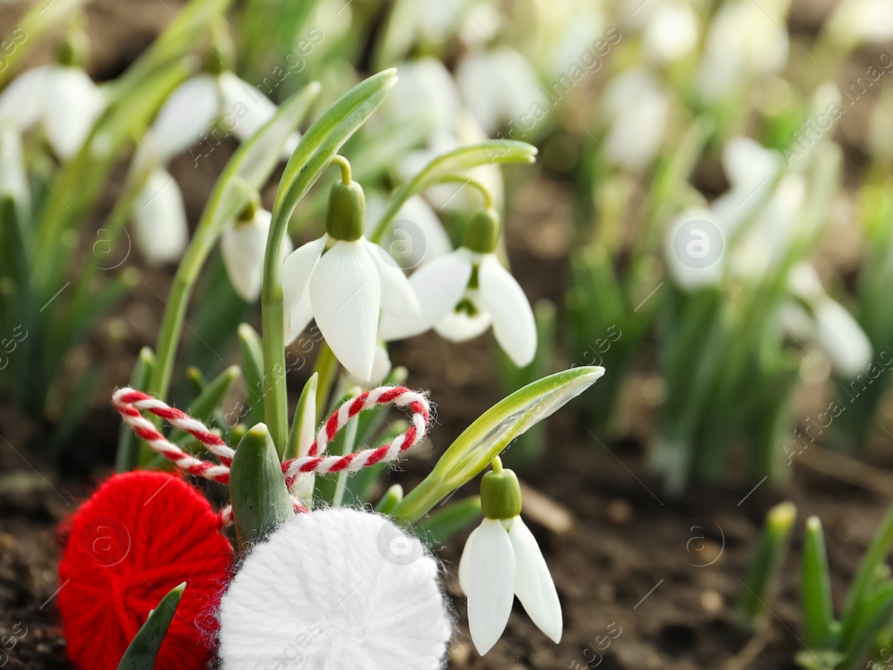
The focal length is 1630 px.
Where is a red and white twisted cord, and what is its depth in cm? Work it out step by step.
Location: (289, 466)
Edge pixels: (135, 433), (425, 433)
Size in pixels = 425 − 135 = 290 px
True size ≈ 4.3 cm
Depth = focal length × true size / size in pixels = 1630 × 4.3 / 290 = 24.2 cm
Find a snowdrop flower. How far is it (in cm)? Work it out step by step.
Location: (344, 284)
Edge pixels: (337, 183), (356, 377)
Size in pixels = √((356 − 337)² + (377 − 183)²) = 195 px
True size ≈ 2.8 cm
Depth = focal length × true size / size in pixels = 1630 × 2.8 / 195 = 23.4 cm
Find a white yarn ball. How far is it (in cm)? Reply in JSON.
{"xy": [335, 629], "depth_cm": 23.3}
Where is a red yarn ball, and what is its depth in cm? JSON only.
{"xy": [140, 575], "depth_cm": 24.6}
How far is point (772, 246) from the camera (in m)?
0.390
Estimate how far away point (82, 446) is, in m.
0.359
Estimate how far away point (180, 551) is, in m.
0.245
